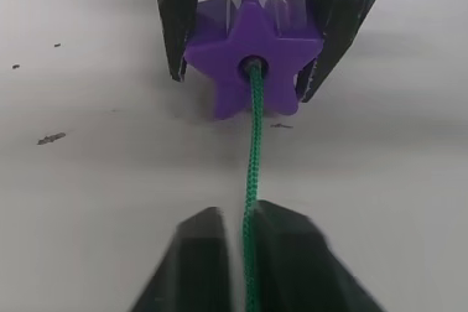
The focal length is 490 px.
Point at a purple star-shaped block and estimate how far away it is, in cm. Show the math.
Location: (266, 25)
Edges: (197, 24), (303, 66)
Size in the image = √((303 - 197)² + (66 - 24)²) = 114 px
True size ≈ 2.7 cm
Distance from the camera = focal length × true size / size in the image = 490 × 2.7 / 114 = 11.6 cm
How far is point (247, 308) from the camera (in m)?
0.09
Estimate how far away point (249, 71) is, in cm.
11.4
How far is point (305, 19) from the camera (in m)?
0.12
